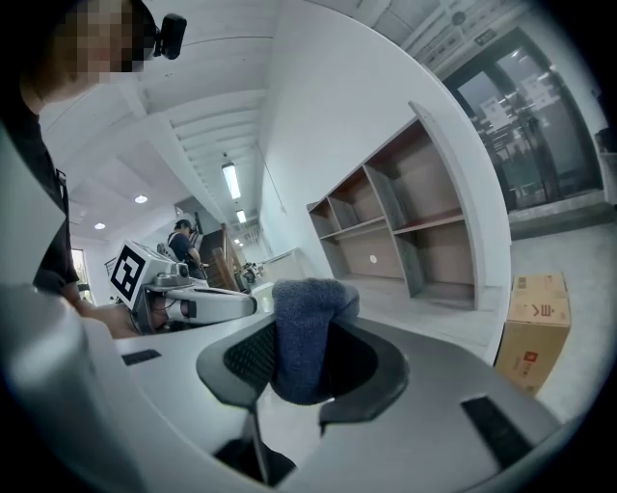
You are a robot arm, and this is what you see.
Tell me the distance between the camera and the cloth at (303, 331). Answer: 2.9 inches
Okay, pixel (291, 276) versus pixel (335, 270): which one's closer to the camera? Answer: pixel (335, 270)
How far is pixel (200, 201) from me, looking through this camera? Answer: 101.7 inches
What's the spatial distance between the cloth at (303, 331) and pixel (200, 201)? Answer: 135.7 inches
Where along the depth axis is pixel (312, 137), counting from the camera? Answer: 34.4 inches
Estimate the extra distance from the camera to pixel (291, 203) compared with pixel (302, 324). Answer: 63.8 inches
